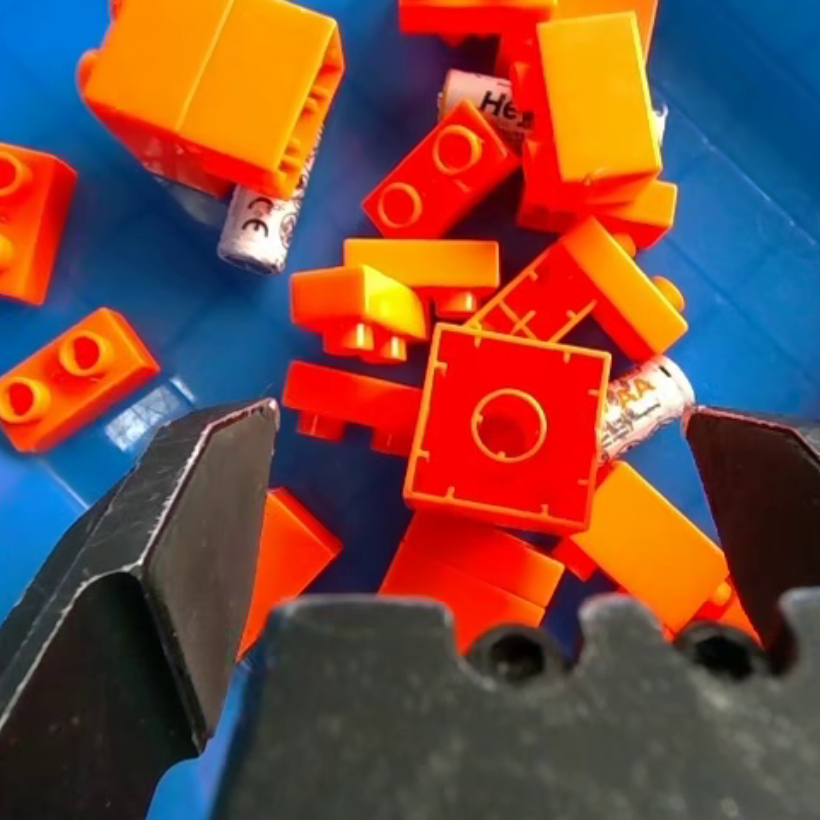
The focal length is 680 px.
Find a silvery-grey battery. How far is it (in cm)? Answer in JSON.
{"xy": [651, 397], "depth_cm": 13.2}
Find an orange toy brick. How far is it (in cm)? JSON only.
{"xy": [21, 197], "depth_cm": 13.1}
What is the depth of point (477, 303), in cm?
13.4
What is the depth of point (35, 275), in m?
0.13
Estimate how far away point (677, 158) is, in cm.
14.8
